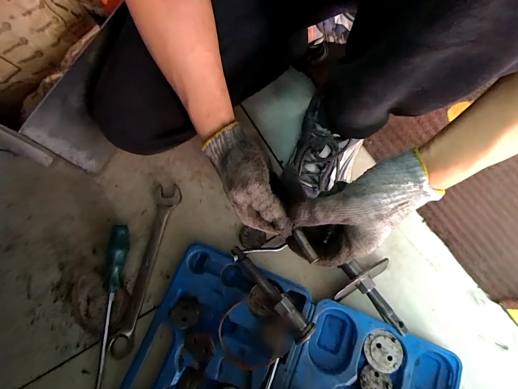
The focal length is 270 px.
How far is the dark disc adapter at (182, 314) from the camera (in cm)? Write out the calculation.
Opposite edges: (184, 296), (184, 329)
Actual span parallel to the image plane: about 4.4 cm
Span in the image = 329 - 296 = 33 px
Depth = focal length * actual span / span in the image = 270 * 4.4 / 33 = 36.0 cm
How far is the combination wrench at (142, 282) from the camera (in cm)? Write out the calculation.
Opposite edges: (174, 184), (120, 359)
Actual span parallel to the image plane: about 28.0 cm
Span in the image = sqrt((174 - 120)^2 + (359 - 184)^2) = 183 px
Depth = focal length * actual span / span in the image = 270 * 28.0 / 183 = 41.3 cm
